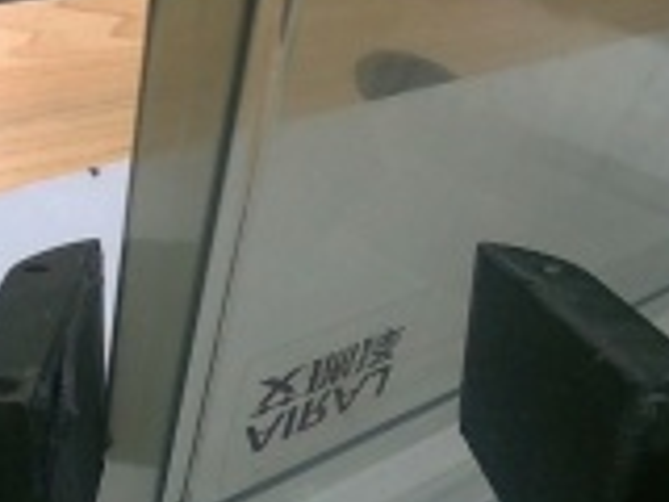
**What's the depth of the lid @ (482,181) in this frame? (in meters) Reply in plain English.**
The estimated depth of the lid @ (482,181) from the camera is 0.104 m.

**How far is pixel (537,483) from where the picture was taken? (in meters) Reply in plain English.**
The distance between the lens and pixel (537,483) is 0.087 m.

**Which sits closer to the camera, pixel (22,399) or pixel (516,207), in this frame? Reply in plain English.**
Depth-wise, of pixel (22,399) and pixel (516,207), the nearer is pixel (22,399).

